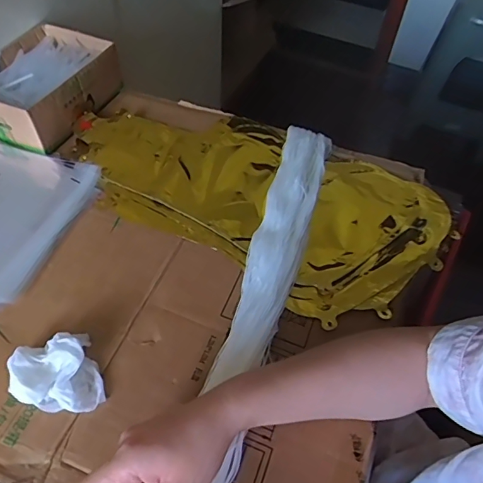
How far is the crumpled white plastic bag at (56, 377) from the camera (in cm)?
39.9
